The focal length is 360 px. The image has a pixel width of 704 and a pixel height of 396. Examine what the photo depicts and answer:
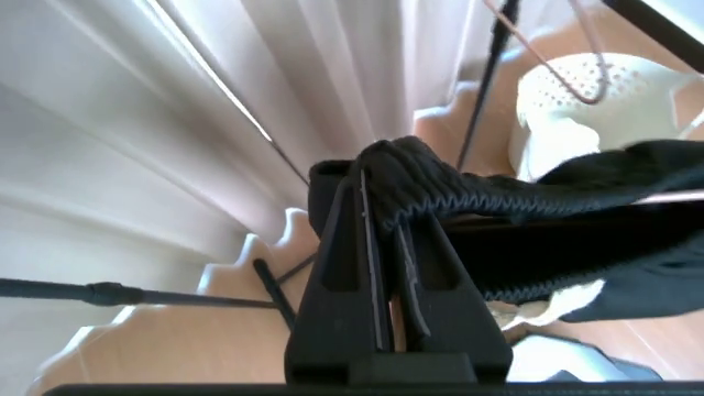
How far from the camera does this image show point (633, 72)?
1.073 metres

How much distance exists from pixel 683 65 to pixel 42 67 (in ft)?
6.271

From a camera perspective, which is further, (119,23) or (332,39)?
(332,39)

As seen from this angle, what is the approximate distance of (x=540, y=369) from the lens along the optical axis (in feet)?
2.914

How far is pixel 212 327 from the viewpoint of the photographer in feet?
4.472

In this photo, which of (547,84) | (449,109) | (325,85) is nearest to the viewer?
(325,85)

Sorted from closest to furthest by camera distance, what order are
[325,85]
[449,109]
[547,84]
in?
[325,85]
[547,84]
[449,109]

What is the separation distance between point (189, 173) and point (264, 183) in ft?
0.998

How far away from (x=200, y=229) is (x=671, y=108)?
142.6cm

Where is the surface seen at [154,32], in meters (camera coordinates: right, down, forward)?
(-0.311, -0.267, 0.573)

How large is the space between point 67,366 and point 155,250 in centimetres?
80.6

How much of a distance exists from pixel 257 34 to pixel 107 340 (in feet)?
4.528

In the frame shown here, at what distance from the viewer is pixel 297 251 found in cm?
140.0

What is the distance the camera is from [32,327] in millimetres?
1131

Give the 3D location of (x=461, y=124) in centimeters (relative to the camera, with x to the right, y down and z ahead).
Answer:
(44.8, -29.3, 142.9)

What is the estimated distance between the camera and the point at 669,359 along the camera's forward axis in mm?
1061

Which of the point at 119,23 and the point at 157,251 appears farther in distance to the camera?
the point at 157,251

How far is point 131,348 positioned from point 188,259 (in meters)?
0.494

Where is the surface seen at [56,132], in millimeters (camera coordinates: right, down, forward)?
(-505, -114, 618)

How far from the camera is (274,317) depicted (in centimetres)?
132.7

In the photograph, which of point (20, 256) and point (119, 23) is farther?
point (20, 256)

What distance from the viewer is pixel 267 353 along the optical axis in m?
1.288

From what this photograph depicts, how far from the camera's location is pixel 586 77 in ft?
3.764
